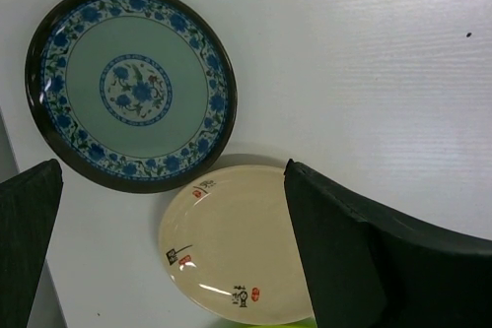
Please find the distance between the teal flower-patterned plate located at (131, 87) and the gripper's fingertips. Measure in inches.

5.5 inches.

